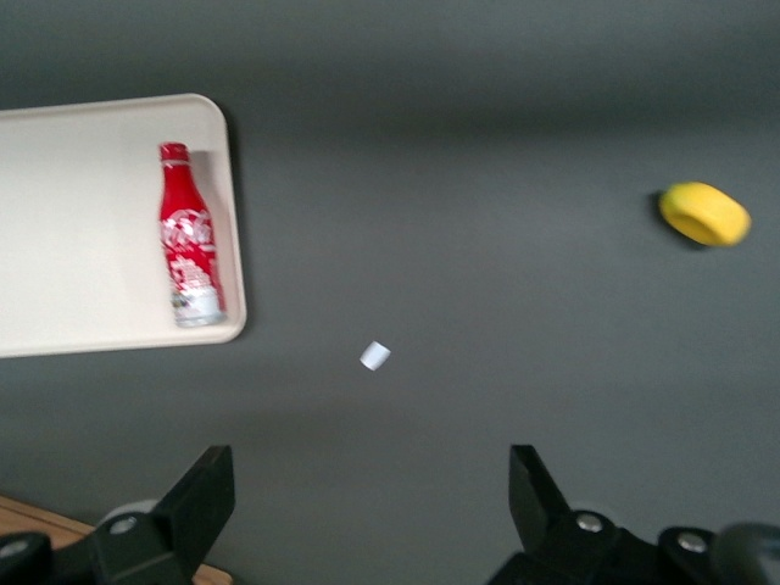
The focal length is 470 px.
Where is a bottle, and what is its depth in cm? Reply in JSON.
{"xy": [185, 218], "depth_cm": 48.0}
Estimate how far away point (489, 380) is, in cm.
52.9
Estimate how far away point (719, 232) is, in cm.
46.6
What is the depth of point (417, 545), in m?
0.545
